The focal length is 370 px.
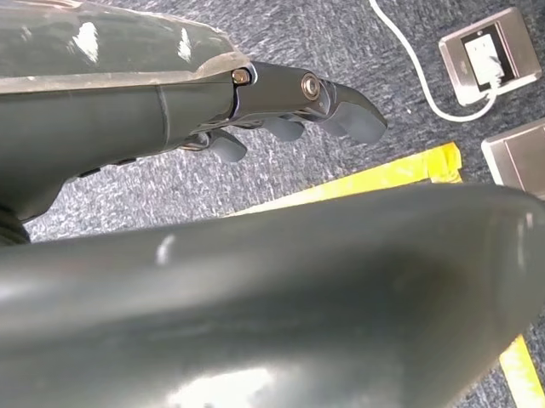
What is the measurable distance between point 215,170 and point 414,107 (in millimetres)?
461

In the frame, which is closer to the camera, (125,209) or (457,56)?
(457,56)

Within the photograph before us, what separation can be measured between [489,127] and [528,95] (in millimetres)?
84

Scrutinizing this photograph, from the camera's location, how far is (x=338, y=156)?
0.783 metres

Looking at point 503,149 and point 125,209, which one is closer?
point 503,149

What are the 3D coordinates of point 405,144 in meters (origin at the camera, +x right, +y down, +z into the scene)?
(0.271, -0.120, 0.737)

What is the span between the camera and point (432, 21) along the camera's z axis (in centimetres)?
70.0

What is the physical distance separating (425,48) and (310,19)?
24.5 cm

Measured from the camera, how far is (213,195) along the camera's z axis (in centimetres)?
89.1

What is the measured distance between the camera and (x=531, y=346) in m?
0.691

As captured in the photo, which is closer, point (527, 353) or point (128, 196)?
point (527, 353)

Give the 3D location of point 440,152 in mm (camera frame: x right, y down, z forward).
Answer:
(330, -101, 707)

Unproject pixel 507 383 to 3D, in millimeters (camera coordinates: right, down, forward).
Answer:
(461, 354, 693)

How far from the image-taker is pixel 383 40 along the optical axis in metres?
0.732

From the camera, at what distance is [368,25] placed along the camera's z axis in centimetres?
73.9

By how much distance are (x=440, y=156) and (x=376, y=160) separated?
124mm

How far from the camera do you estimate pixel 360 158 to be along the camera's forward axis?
76.8 cm

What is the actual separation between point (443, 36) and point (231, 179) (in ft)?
1.751

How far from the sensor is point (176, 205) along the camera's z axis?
0.928 metres

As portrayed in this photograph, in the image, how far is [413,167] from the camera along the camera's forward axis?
725 millimetres

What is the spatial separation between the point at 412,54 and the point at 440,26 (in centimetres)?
7.1
